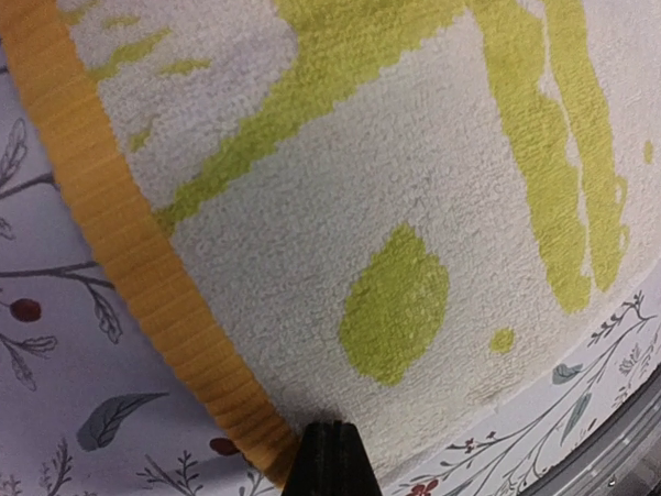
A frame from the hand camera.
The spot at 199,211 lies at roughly 6.9 cm from the camera.
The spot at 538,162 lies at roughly 9.0 cm from the camera.
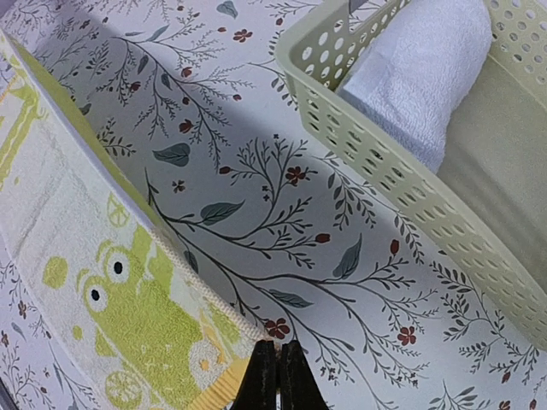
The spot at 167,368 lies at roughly 18.2 cm from the camera.
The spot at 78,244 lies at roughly 20.9 cm from the camera.
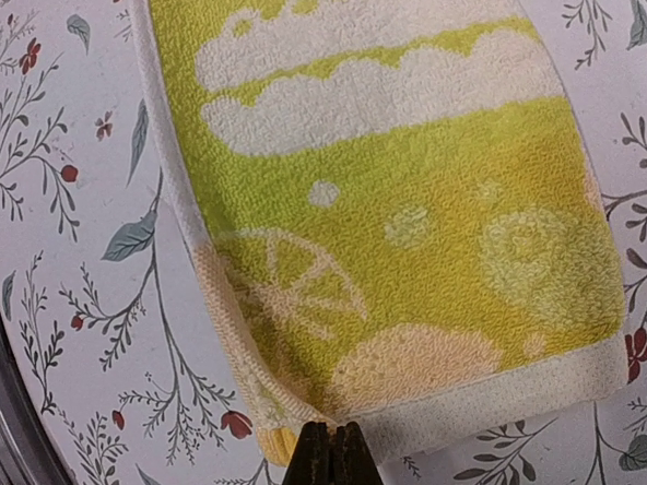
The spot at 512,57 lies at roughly 9.3 cm from the camera.
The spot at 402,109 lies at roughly 9.9 cm from the camera.
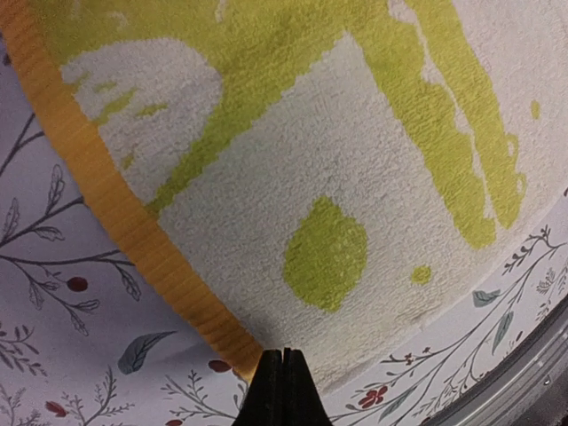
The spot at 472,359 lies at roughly 14.2 cm from the camera.
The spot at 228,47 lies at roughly 7.4 cm from the camera.
